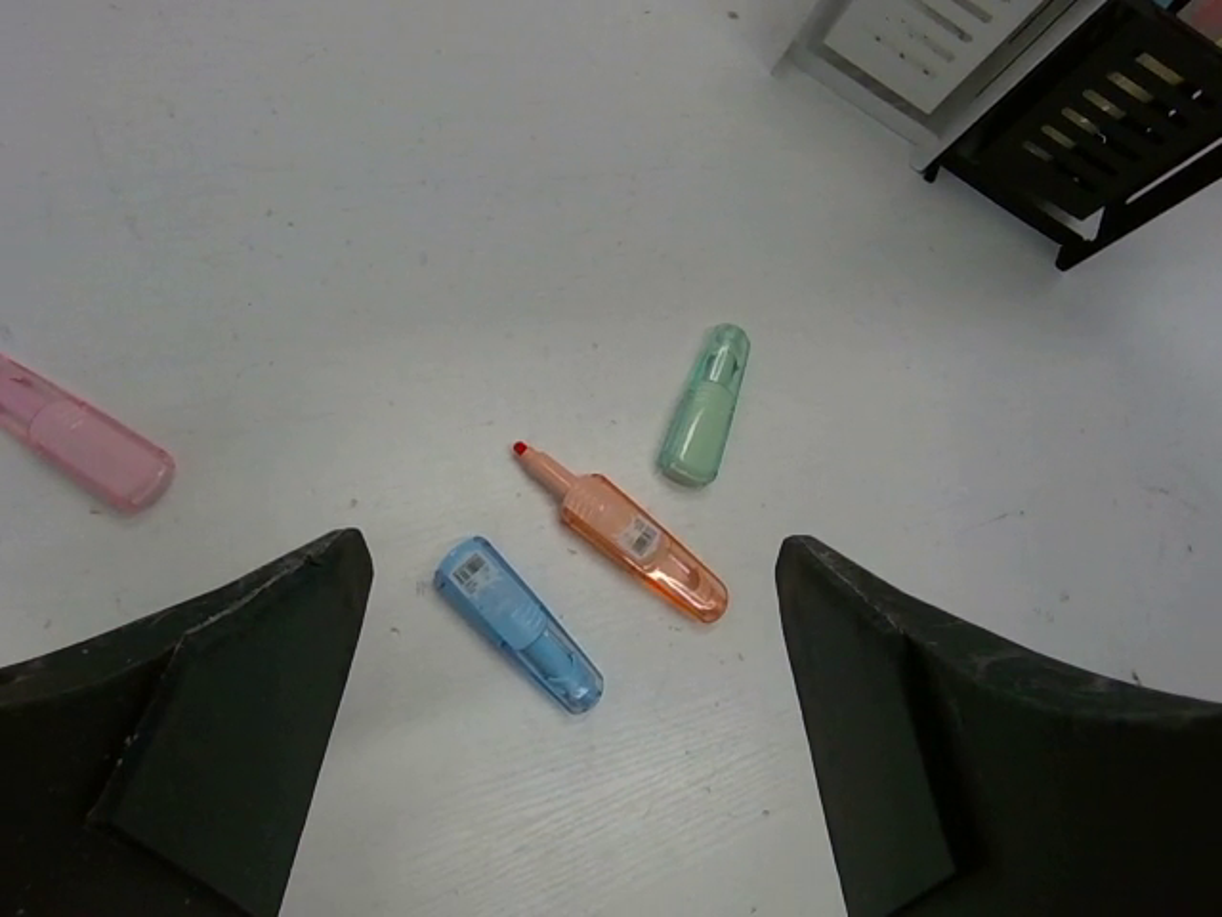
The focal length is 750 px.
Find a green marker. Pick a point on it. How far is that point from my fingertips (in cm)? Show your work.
Where the fingertips would meet: pixel (569, 550), depth ≈ 14.9 cm
Green marker: pixel (705, 405), depth ≈ 35.2 cm
Forward = object depth − fingertip depth = 35.2 − 14.9 = 20.3 cm
Right of the fingertips ≈ 5.6 cm
Down from the fingertips ≈ -4.5 cm
Straight-line distance = √(forward² + right² + down²) = √(20.3² + 5.6² + (-4.5)²) = 21.5 cm
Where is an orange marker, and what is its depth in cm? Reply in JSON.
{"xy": [646, 545], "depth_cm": 32.4}
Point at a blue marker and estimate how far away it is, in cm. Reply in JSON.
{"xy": [516, 621], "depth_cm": 30.1}
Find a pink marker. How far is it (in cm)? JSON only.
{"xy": [86, 446], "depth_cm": 27.9}
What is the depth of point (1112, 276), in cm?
46.8
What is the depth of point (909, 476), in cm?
38.7
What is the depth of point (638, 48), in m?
0.416
